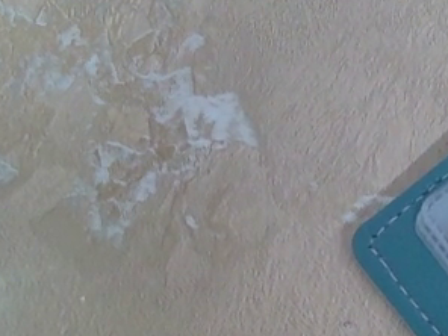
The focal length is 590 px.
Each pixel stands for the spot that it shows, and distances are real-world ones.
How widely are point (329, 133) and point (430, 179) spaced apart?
0.074ft

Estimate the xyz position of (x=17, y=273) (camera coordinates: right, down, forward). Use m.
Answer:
(-0.046, 0.024, 0.138)

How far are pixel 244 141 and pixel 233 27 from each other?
0.026 meters

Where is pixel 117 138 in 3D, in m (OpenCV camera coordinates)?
(-0.023, -0.006, 0.137)

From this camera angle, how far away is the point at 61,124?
0.143 meters

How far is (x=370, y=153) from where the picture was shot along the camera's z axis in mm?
115

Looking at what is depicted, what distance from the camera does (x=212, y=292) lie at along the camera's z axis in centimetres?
12.0

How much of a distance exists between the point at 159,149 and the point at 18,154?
0.118 ft

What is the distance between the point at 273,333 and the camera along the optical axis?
0.113 m

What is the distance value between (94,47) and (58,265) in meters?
0.051

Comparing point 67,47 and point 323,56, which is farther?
point 67,47

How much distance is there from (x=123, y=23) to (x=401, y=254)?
83 mm

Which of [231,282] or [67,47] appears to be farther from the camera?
[67,47]

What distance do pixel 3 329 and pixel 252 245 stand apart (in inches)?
2.37

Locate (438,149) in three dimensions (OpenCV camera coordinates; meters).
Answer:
(0.041, -0.004, 0.110)

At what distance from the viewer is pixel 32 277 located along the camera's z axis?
0.136 meters

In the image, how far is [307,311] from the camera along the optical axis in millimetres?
112

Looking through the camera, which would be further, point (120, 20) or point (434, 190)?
point (120, 20)

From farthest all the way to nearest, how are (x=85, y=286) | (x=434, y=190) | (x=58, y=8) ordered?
(x=58, y=8) > (x=85, y=286) > (x=434, y=190)

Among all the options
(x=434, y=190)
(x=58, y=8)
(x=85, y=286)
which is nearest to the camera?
(x=434, y=190)

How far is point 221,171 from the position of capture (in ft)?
0.412

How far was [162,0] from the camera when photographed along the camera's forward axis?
0.462 ft

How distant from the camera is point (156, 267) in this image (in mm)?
126
